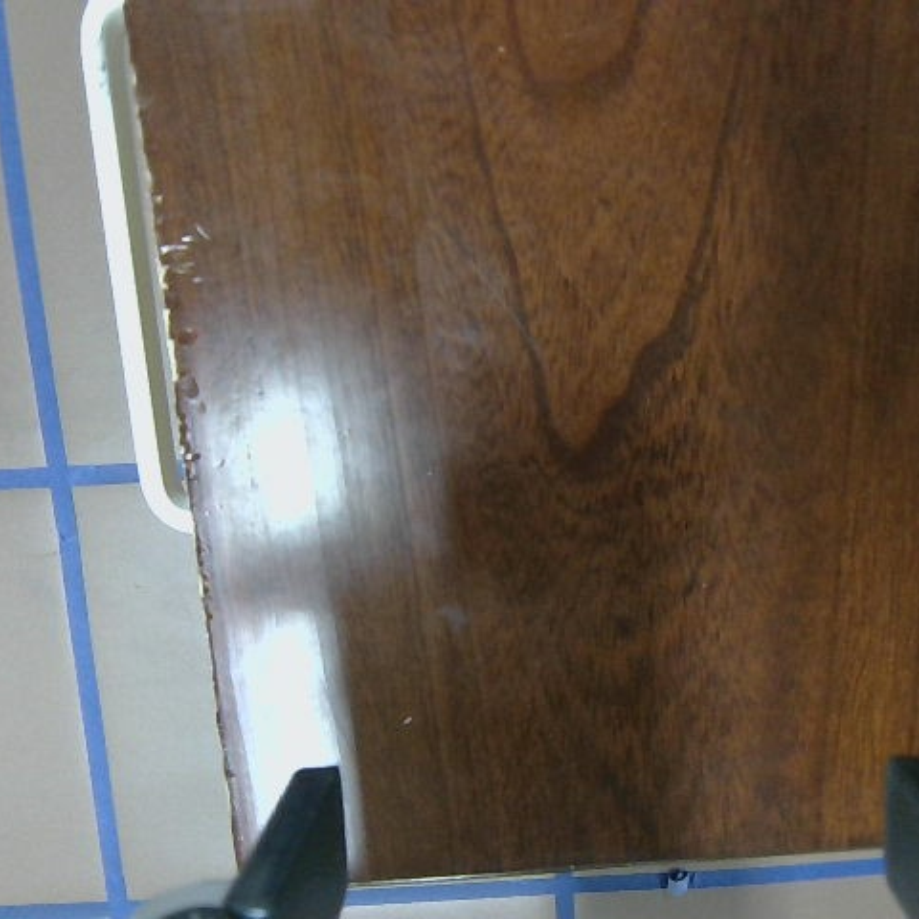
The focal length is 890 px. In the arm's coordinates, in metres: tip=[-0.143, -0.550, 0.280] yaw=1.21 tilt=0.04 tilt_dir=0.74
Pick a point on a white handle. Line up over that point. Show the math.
White handle: pixel (123, 286)
Spot straight below the gripper: (577, 639)
Gap right in the image ≈ -0.135 m
Gap up in the image ≈ 0.099 m
Image right, in the arm's axes = (cos(yaw), sin(yaw)) = (cos(1.21), sin(1.21)) = (0.353, 0.936)
Image up, in the arm's axes = (-sin(yaw), cos(yaw)) = (-0.936, 0.353)
Move = gap right * image right + gap up * image up = -0.135 * (0.353, 0.936) + 0.099 * (-0.936, 0.353) = (-0.140, -0.091) m
Goal = tip + move = (-0.143, -0.550) + (-0.140, -0.091) = (-0.283, -0.641) m
Distance to move = sqrt((-0.140)^2 + (-0.091)^2) = 0.167 m
Lined up before the move (within 0.02 m)? 0.167 >= 0.02, so no
